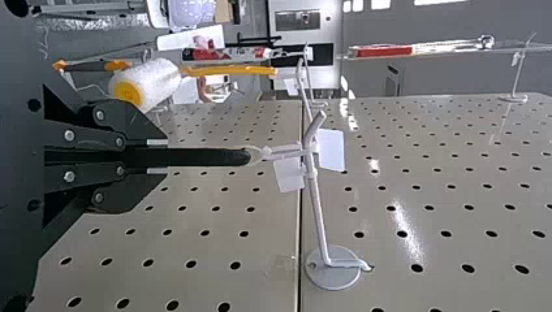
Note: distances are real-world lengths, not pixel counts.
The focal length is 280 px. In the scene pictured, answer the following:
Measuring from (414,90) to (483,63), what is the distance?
1.026 m

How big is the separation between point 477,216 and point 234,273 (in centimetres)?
17.7

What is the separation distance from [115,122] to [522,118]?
465 mm

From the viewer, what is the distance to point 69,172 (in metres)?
0.099

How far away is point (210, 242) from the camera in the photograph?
19.9 cm

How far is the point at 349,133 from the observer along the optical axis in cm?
36.2

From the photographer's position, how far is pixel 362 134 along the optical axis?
1.170 ft

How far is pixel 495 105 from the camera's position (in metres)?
0.429

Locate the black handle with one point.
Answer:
(208, 157)

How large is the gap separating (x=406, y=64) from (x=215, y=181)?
379.0 centimetres

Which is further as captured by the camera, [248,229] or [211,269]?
[248,229]

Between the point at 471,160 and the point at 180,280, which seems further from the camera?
the point at 471,160

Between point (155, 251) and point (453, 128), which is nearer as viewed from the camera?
point (155, 251)

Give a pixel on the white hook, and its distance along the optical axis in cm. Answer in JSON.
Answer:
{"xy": [315, 195], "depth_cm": 14.7}

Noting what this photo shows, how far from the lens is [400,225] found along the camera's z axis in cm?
20.2

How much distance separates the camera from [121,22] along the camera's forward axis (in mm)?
1840

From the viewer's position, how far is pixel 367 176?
26.6 centimetres

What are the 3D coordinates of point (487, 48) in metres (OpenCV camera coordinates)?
(0.280, -0.144, 0.379)

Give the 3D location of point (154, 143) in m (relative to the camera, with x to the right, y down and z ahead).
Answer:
(-0.064, -0.006, 0.143)
